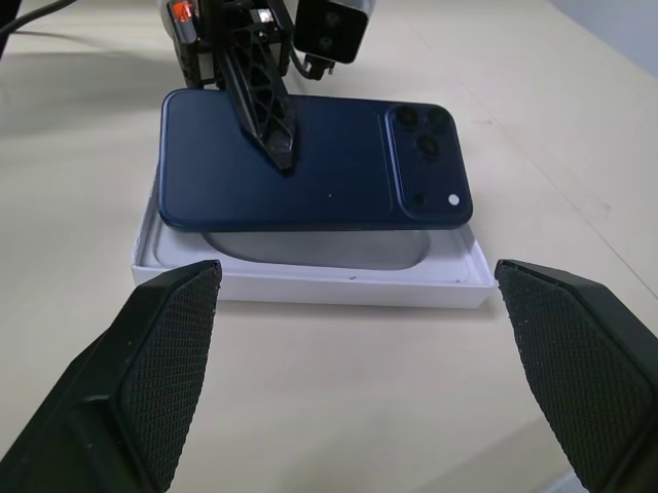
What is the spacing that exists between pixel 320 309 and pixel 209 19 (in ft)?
0.495

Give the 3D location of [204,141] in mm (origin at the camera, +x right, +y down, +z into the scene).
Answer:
(-57, -50, 192)

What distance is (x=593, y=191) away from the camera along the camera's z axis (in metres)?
0.313

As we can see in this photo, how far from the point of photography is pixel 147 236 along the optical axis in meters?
0.193

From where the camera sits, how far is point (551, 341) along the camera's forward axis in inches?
3.05

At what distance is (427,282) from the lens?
19.3 cm

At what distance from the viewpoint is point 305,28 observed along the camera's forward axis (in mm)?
220

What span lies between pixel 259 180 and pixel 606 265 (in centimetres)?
22.6

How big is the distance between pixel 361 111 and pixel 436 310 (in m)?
0.111

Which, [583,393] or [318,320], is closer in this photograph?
[583,393]

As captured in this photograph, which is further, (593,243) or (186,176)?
(593,243)

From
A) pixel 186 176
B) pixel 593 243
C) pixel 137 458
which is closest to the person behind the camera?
pixel 137 458

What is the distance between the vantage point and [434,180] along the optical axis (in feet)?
0.687

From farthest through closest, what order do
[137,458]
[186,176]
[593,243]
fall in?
[593,243] > [186,176] > [137,458]

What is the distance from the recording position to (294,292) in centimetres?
18.6

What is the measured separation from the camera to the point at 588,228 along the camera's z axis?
28.1 cm

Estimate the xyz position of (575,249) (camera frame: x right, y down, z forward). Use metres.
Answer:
(0.163, 0.002, 0.262)

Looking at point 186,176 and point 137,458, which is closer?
point 137,458

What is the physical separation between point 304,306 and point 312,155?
0.074 m

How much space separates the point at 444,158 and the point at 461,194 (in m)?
0.021

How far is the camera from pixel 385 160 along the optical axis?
20.8cm

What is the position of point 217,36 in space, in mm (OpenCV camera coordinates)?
(-53, -103, 199)

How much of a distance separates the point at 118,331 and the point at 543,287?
79mm
